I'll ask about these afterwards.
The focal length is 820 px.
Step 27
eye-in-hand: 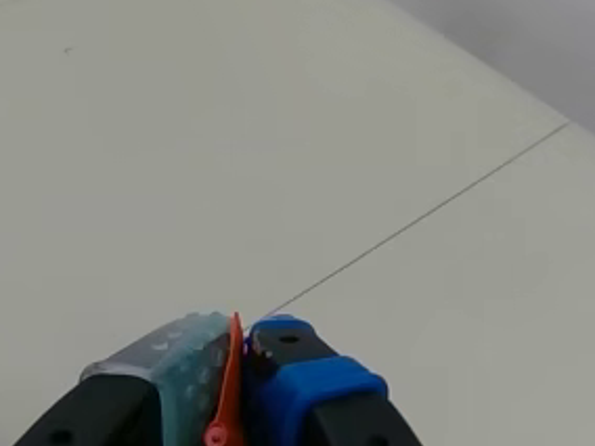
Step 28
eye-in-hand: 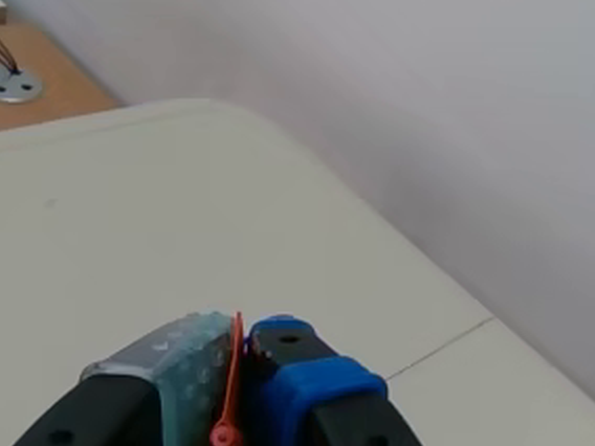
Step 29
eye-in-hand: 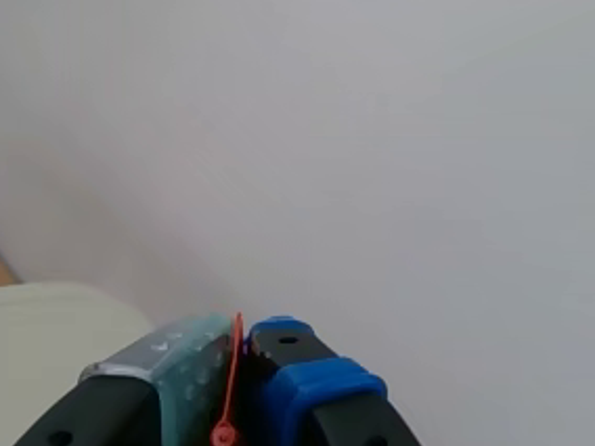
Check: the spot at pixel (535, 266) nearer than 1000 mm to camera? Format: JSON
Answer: {"value": true}
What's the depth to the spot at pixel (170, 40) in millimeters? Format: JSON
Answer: {"value_mm": 819}
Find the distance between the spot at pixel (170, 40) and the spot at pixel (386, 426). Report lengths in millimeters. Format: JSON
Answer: {"value_mm": 764}
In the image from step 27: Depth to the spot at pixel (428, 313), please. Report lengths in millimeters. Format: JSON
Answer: {"value_mm": 354}
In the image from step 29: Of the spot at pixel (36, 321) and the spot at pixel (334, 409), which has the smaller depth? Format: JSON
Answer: {"value": "spot at pixel (334, 409)"}
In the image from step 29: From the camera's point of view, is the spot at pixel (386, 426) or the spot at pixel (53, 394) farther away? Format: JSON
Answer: {"value": "spot at pixel (53, 394)"}
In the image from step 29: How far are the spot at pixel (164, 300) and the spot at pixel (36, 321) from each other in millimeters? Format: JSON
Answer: {"value_mm": 255}
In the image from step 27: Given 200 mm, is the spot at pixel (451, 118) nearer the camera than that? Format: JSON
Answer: {"value": false}
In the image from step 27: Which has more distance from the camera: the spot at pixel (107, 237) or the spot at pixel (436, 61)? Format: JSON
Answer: {"value": "spot at pixel (436, 61)"}
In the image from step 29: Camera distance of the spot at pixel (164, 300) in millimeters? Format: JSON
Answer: {"value_mm": 853}
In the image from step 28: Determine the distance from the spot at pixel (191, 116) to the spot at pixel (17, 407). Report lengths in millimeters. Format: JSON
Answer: {"value_mm": 284}
